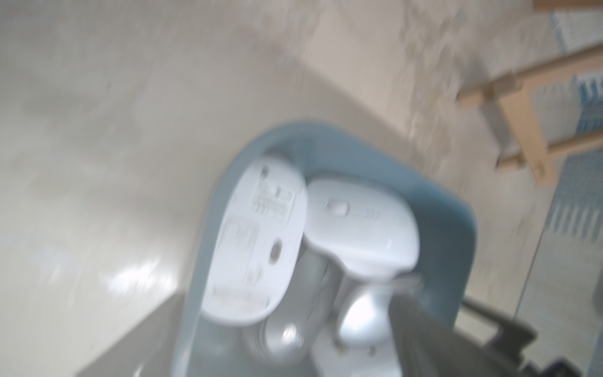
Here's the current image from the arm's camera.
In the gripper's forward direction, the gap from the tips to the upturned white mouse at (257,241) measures 0.027 m.
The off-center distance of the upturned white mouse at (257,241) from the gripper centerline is 0.019 m to the left.
